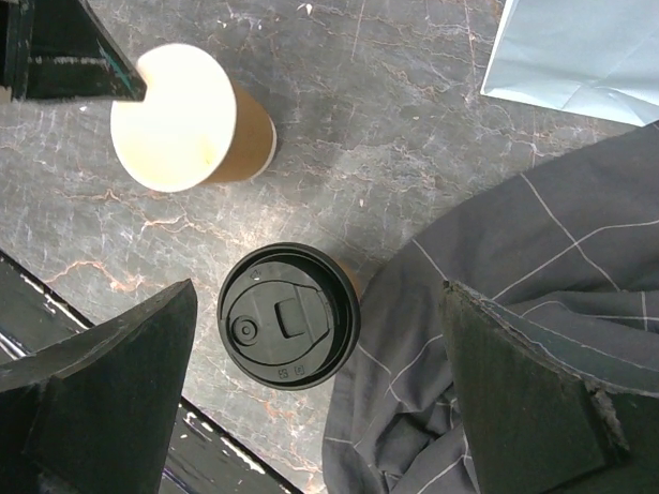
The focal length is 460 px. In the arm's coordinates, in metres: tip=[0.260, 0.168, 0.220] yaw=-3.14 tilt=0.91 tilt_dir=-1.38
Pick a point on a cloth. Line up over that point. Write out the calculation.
Cloth: pixel (618, 242)
Going straight down, the gripper lands at: (385, 259)
Error right in the picture ≈ 0.156 m
Error up in the picture ≈ 0.014 m
Picture right, in the arm's axes = (cos(yaw), sin(yaw)) = (cos(-3.14), sin(-3.14)) = (-1.000, -0.002)
Picture up, in the arm's axes = (-sin(yaw), cos(yaw)) = (0.002, -1.000)
Move = error right · picture right + error up · picture up = 0.156 · (-1.000, -0.002) + 0.014 · (0.002, -1.000) = (-0.156, -0.014) m
Goal = tip + move = (0.260, 0.168) + (-0.156, -0.014) = (0.104, 0.154) m
Distance to move = √((-0.156)² + (-0.014)²) = 0.157 m
Already lined up (within 0.02 m)? 0.157 ≥ 0.02, so no
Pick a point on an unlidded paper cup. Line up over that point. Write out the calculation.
Unlidded paper cup: pixel (195, 135)
Going straight down, the gripper lands at: (385, 259)
Error right in the picture ≈ -0.114 m
Error up in the picture ≈ 0.084 m
Picture right, in the arm's axes = (cos(yaw), sin(yaw)) = (cos(-3.14), sin(-3.14)) = (-1.000, -0.002)
Picture up, in the arm's axes = (-sin(yaw), cos(yaw)) = (0.002, -1.000)
Move = error right · picture right + error up · picture up = -0.114 · (-1.000, -0.002) + 0.084 · (0.002, -1.000) = (0.114, -0.084) m
Goal = tip + move = (0.260, 0.168) + (0.114, -0.084) = (0.374, 0.084) m
Distance to move = √(0.114² + (-0.084)²) = 0.142 m
Already lined up (within 0.02 m)? 0.142 ≥ 0.02, so no
